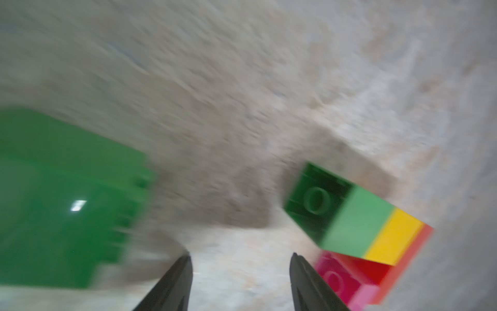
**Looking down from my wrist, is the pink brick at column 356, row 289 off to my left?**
no

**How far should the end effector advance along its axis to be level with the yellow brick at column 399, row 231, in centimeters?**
roughly 1.1 centimeters

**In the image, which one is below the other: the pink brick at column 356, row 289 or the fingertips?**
the pink brick at column 356, row 289

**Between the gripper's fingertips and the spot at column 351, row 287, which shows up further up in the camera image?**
the gripper's fingertips

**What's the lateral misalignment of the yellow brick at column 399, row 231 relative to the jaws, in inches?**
3.6 inches to the right

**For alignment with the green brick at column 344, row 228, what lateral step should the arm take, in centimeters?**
4.9 centimeters to the right

